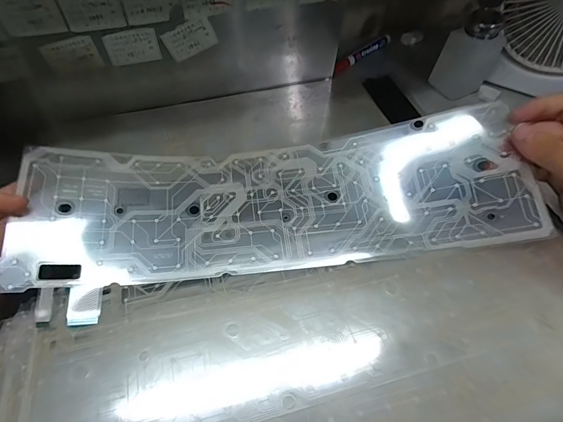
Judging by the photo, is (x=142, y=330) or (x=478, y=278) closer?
(x=142, y=330)

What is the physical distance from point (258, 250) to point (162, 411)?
0.131 metres

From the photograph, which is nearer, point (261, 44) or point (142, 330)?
point (142, 330)

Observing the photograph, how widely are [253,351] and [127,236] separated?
14.2cm

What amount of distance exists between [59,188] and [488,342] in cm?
34.8

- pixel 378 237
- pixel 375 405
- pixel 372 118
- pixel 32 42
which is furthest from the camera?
pixel 372 118

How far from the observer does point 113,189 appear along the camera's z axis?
28.9 centimetres

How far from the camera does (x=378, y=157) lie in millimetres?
317

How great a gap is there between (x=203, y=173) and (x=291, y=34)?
0.790ft

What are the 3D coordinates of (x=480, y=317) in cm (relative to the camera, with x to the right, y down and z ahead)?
(14.3, 7.7, 25.6)

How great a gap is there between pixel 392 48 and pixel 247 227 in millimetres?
456

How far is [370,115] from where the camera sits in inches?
18.36

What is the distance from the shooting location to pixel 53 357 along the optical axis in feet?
0.740

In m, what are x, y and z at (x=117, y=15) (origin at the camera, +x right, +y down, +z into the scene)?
(-0.180, -0.215, 0.357)

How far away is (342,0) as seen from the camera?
0.420m

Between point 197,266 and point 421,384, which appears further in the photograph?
point 197,266

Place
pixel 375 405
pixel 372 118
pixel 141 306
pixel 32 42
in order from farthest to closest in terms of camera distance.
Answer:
pixel 372 118
pixel 32 42
pixel 141 306
pixel 375 405

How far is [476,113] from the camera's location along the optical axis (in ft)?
1.010

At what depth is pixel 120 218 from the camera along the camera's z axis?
0.282m

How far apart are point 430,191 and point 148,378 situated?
0.268 meters

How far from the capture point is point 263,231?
290 mm

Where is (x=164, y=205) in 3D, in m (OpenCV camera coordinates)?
(-0.106, -0.005, 0.296)

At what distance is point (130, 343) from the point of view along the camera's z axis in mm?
235
